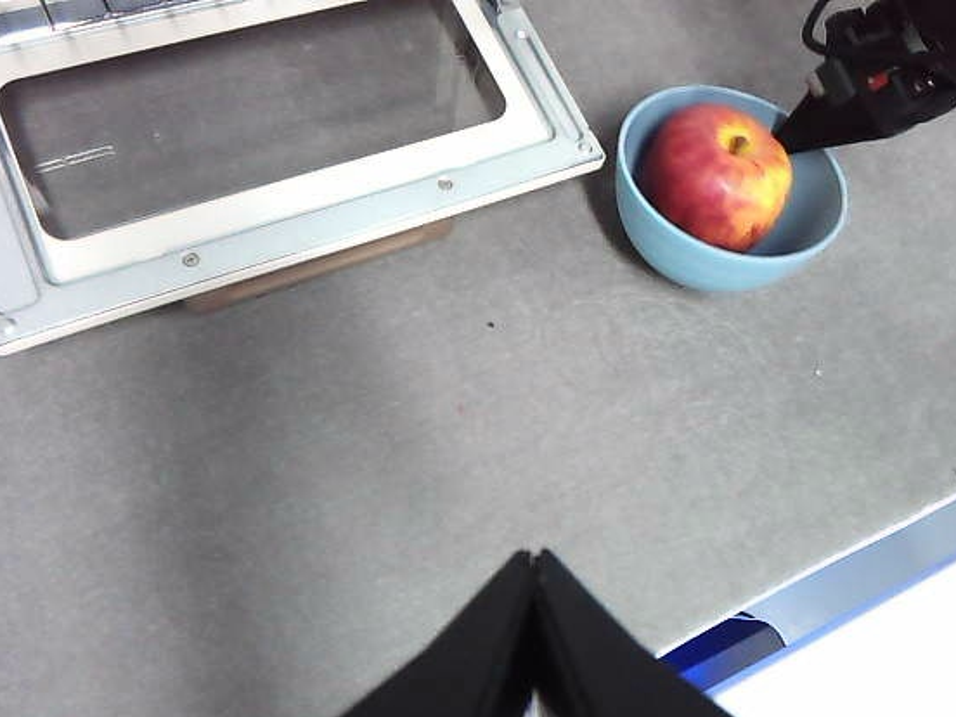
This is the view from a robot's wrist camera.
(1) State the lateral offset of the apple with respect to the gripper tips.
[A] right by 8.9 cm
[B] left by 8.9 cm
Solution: [A] right by 8.9 cm
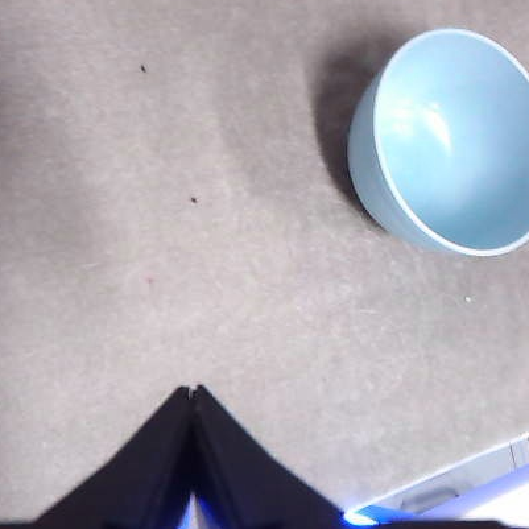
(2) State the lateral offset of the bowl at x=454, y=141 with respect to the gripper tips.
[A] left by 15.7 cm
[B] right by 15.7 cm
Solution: [B] right by 15.7 cm
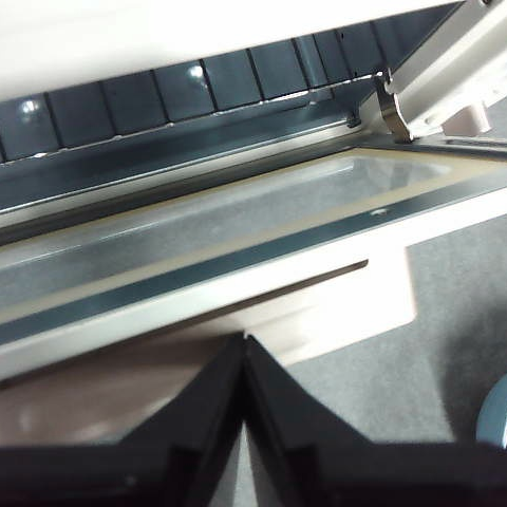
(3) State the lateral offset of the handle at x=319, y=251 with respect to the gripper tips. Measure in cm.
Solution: Right by 1.8 cm.
